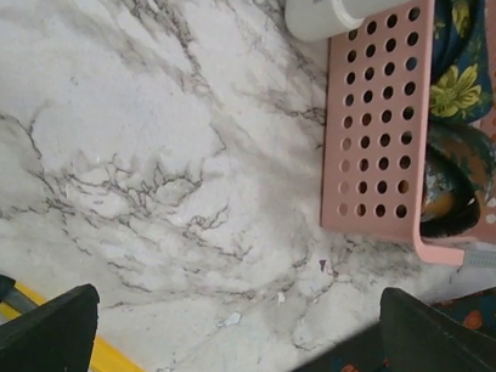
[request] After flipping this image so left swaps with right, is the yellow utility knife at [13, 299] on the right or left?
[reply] Right
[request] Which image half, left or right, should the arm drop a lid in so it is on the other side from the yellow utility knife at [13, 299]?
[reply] Right
